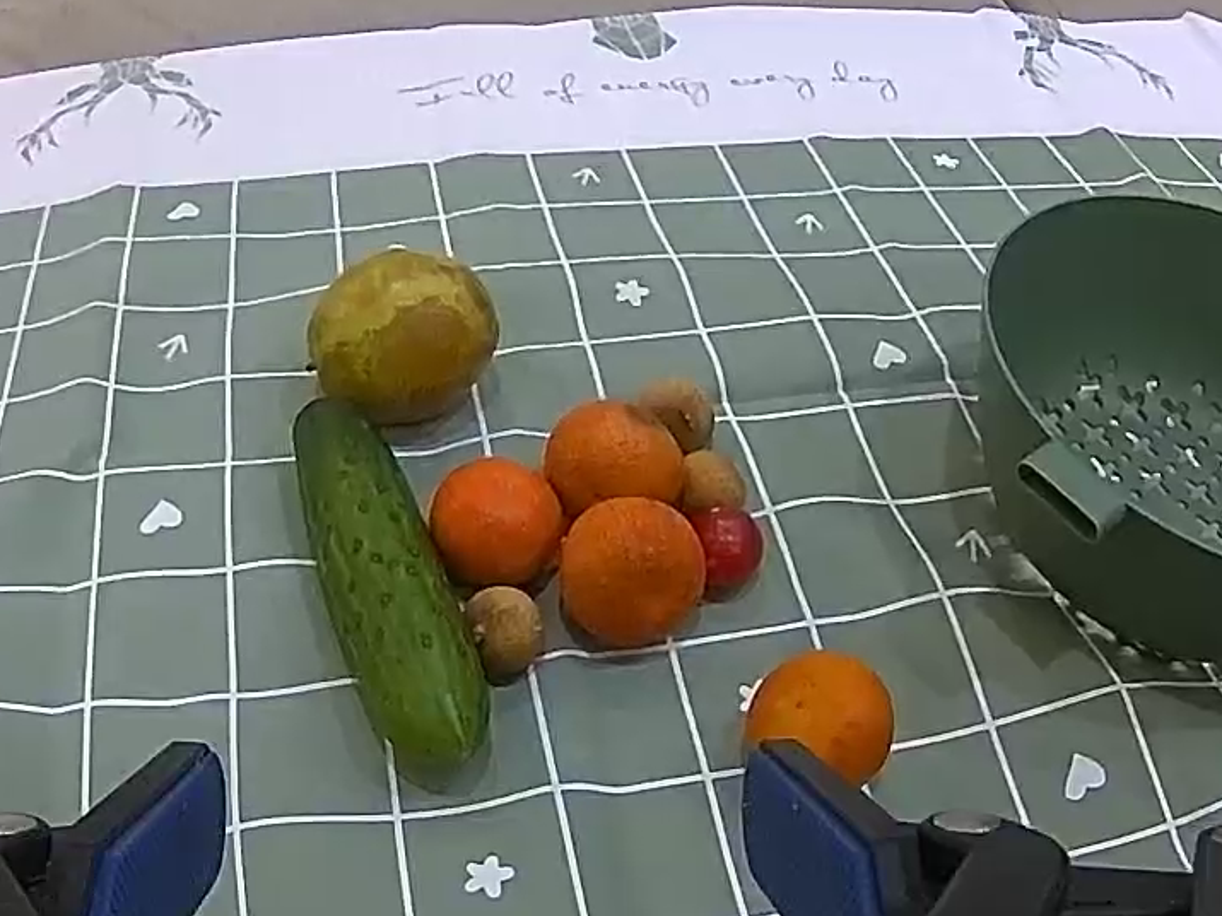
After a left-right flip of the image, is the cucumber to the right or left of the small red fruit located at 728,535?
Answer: right
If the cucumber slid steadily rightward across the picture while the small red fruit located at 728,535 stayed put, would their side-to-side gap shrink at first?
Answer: yes
